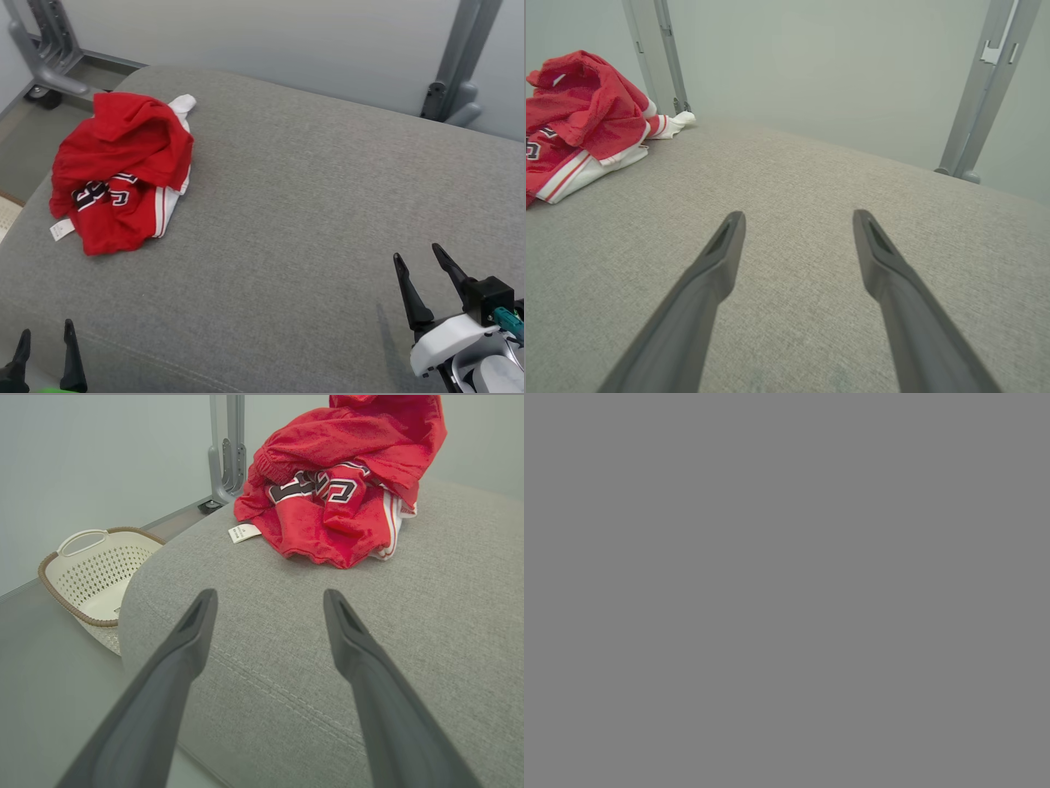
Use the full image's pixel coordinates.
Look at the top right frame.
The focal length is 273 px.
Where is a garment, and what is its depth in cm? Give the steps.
Location: (570, 127)
Edges: (535, 71), (592, 181)
Span in pixels = √((592 - 535)² + (181 - 71)²) = 124 px
Actual span ≈ 15.0 cm
Depth = focal length × actual span / span in pixels = 273 × 15.0 / 124 = 33.0 cm
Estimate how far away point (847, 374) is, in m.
0.160
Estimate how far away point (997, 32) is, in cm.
47.0
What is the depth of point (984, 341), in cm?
17.1
